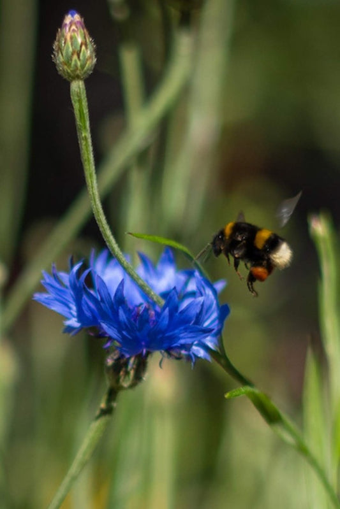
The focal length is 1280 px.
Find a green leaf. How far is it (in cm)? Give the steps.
Position in the image: (171, 244)
Edge pixels: (128, 231), (208, 278)
Apparent size = sqrt((208 - 128)^2 + (278 - 231)^2) = 93 px
Physical size: about 1.7 cm
Depth = focal length * physical size / apparent size = 1280 * 1.7 / 93 = 23.4 cm
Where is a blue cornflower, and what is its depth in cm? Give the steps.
Position in the image: (135, 309)
Edge pixels: (36, 293), (223, 322)
Apparent size = sqrt((223 - 36)^2 + (322 - 293)^2) = 189 px
Physical size: about 3.8 cm
Depth = focal length * physical size / apparent size = 1280 * 3.8 / 189 = 25.7 cm
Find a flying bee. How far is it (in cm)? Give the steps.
Position in the image: (254, 246)
Edge pixels: (198, 256), (300, 195)
Apparent size = sqrt((300 - 198)^2 + (256 - 195)^2) = 119 px
Physical size: about 2.8 cm
Depth = focal length * physical size / apparent size = 1280 * 2.8 / 119 = 30.1 cm
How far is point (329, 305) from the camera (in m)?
0.289
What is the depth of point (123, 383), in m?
0.259
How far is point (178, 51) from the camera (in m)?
0.369
